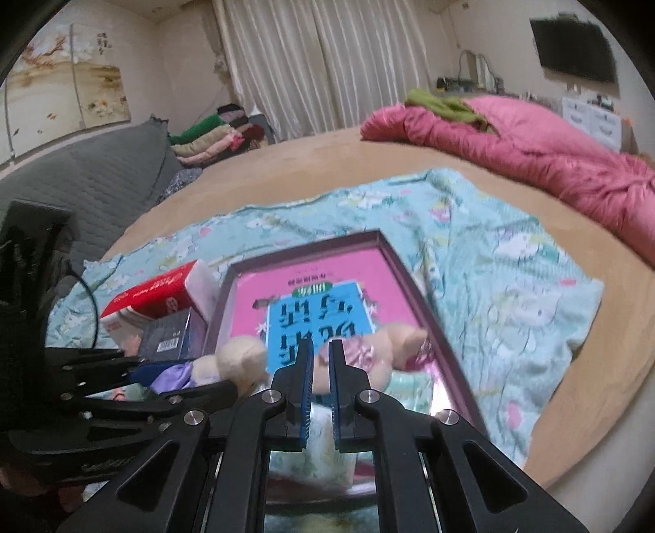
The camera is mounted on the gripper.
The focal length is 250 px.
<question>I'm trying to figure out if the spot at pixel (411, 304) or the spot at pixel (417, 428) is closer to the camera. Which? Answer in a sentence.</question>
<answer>Of the spot at pixel (411, 304) and the spot at pixel (417, 428), the lower depth value goes to the spot at pixel (417, 428).</answer>
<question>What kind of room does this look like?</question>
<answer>A bedroom</answer>
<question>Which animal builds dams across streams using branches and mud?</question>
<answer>Beavers build dams from branches and mud.</answer>
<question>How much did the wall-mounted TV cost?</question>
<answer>I can't tell the TV's price from a photo.</answer>
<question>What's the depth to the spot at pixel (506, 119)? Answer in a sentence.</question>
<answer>In this image, the depth of the spot at pixel (506, 119) is roughly 56.4 cm.</answer>
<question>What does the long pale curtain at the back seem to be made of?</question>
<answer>Fabric</answer>
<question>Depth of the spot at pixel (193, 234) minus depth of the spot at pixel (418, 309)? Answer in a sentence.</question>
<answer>Seen from the camera, the spot at pixel (193, 234) lies further off than the spot at pixel (418, 309) by about 32.3 cm.</answer>
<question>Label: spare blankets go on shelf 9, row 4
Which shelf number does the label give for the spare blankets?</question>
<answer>The label says shelf 9.</answer>
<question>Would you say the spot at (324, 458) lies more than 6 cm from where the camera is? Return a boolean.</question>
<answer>True</answer>
